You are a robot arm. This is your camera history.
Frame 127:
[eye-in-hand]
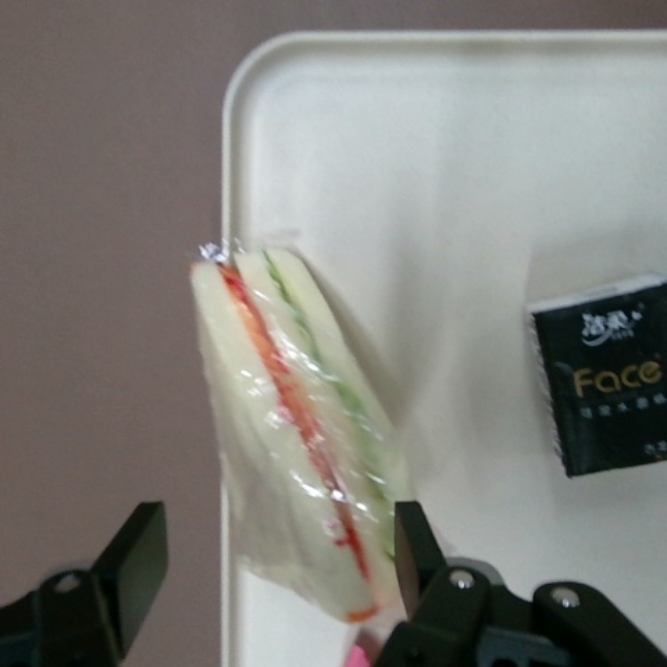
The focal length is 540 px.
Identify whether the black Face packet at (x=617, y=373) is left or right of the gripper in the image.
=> right
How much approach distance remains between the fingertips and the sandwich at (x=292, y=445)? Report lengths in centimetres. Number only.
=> 3.7
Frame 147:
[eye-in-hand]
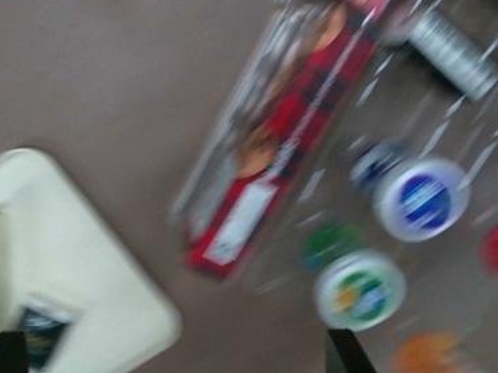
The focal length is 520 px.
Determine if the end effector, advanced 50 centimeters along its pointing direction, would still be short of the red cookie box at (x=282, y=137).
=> No
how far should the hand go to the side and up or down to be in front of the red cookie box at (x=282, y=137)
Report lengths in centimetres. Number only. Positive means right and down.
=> (+6.1, -3.7)
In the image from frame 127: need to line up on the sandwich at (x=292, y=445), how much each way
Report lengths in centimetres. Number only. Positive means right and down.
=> (+0.1, -0.9)
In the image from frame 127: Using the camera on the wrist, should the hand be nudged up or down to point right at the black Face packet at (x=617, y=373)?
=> up
